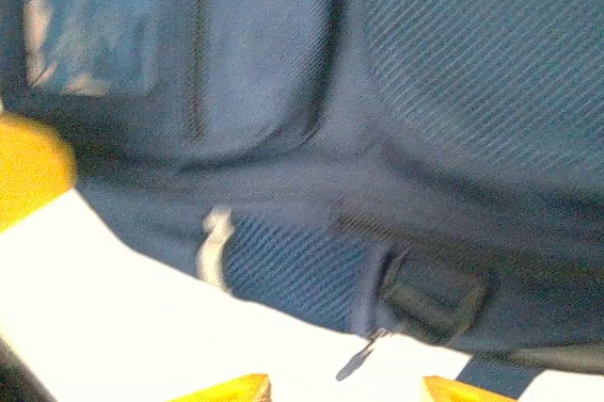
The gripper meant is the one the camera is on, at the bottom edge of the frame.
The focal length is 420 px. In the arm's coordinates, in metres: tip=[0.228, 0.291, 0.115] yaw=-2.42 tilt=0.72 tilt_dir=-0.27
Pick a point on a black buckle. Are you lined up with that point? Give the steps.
Black buckle: pixel (432, 298)
Where the gripper would land if lowered straight down: (446, 343)
Gap right in the picture ≈ 0.005 m (as if seen from straight overhead; perspective puts the point's pixel left of the landing spot)
Gap up in the picture ≈ 0.021 m
Picture right, in the arm's axes = (cos(yaw), sin(yaw)) = (cos(-2.42), sin(-2.42)) = (-0.751, -0.661)
Picture up, in the arm's axes = (-sin(yaw), cos(yaw)) = (0.661, -0.751)
Move = gap right · picture right + gap up · picture up = 0.005 · (-0.751, -0.661) + 0.021 · (0.661, -0.751) = (0.010, -0.019) m
New position = tip + move = (0.228, 0.291) + (0.010, -0.019) = (0.238, 0.272) m
Length of the move = √(0.010² + (-0.019)²) = 0.021 m
Lined up (within 0.02 m)? 0.021 ≥ 0.02, so no
